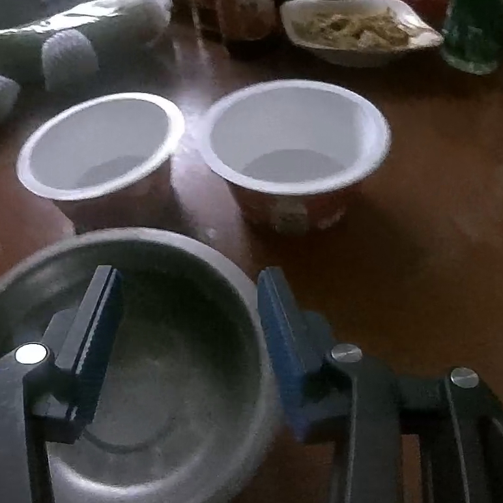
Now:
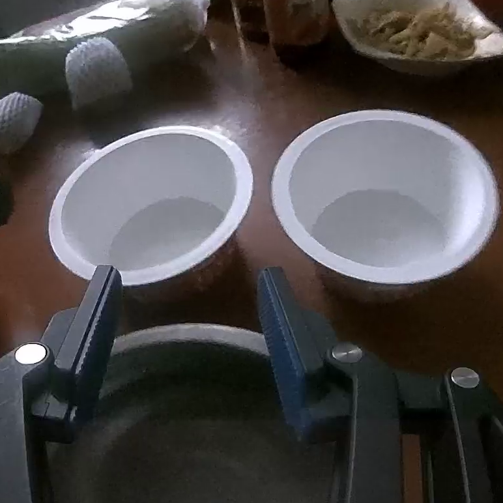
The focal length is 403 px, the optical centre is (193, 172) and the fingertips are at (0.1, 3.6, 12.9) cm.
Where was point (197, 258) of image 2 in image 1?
[133, 177]
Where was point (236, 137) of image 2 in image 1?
[181, 108]
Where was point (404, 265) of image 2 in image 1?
[303, 183]
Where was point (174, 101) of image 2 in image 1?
[134, 87]
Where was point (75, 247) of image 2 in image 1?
[40, 181]
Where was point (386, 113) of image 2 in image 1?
[302, 81]
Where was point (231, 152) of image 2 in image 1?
[169, 109]
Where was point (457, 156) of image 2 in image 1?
[358, 113]
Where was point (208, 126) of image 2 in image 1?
[154, 95]
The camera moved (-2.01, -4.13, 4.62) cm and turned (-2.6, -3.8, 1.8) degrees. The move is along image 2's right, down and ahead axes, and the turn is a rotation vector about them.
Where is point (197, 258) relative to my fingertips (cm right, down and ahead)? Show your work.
In image 1: (133, 177)
Lens distortion: small
Without the rotation = (133, 177) rotated by (2.6, 3.8, -1.8) degrees = (160, 160)
Parallax in y = 160 - 258 = -98 px
Pixels from centre = 160 - 172 = -12 px
Depth = (focal length * move down - pixels from centre * move ahead) / parallax = (403 * (-4.13) - (-12) * 4.62) / (-98) = (-1664.39 - (-55.44)) / (-98) = -1608.95 / (-98) = 16.4 cm
Right of the camera = (x - centre x) * depth / focal length = (197 - 193) * 16.4 / 403 = 0.2 cm
Down from the camera = (y - centre y) * depth / focal length = (258 - 172) * 16.4 / 403 = 3.5 cm
From the fingertips = (right, down, depth) - fingertips = (0.2, 3.5, 16.4) - (0.1, 3.6, 12.9) = (0.1, -0.1, 3.5) cm
Would closing now pinch that exact spot? no
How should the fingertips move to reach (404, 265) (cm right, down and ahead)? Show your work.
In image 1: (303, 183)
Lens distortion: too large to triangulate
Depth by eye ≈ 18.8 cm
Right of the camera ≈ 11.1 cm
Down from the camera ≈ 4.9 cm
From the fingertips = (right, down, depth) - fingertips = (11.1, 4.9, 18.8) - (0.1, 3.6, 12.9) = (11.0, 1.3, 5.9) cm
Would closing now pinch that exact spot? no
